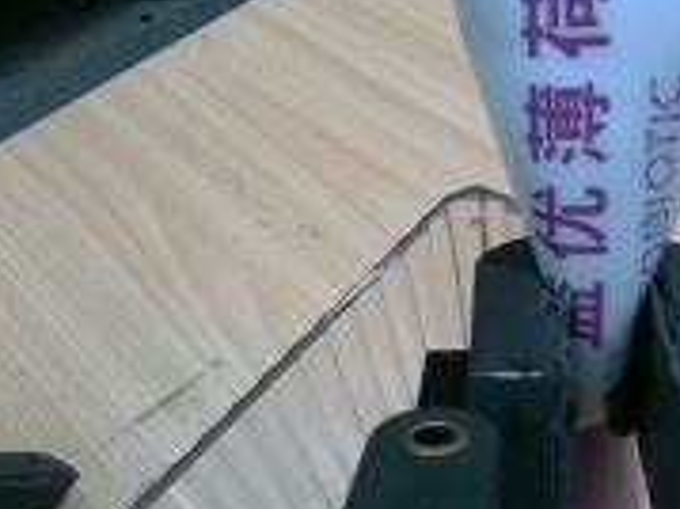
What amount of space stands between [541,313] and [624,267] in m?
0.010

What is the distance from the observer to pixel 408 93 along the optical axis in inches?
13.36

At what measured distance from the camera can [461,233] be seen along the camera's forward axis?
0.147 m

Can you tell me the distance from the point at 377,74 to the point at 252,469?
0.233 m

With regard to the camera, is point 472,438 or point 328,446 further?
point 328,446

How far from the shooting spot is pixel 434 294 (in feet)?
0.504

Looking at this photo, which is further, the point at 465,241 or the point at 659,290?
the point at 465,241

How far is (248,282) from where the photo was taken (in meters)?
0.290

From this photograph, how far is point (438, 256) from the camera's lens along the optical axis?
148 mm

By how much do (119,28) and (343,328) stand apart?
147.3 centimetres

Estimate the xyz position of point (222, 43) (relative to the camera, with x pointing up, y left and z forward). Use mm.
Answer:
(92, 49, 380)

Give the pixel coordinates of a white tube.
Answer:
(624, 43)

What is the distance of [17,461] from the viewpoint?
0.765ft

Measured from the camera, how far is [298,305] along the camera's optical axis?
0.921 ft

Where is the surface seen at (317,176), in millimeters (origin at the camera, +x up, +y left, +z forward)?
(29, 7, 316)

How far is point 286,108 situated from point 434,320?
20.4 cm

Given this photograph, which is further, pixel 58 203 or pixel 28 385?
pixel 58 203

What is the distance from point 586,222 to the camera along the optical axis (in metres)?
0.081
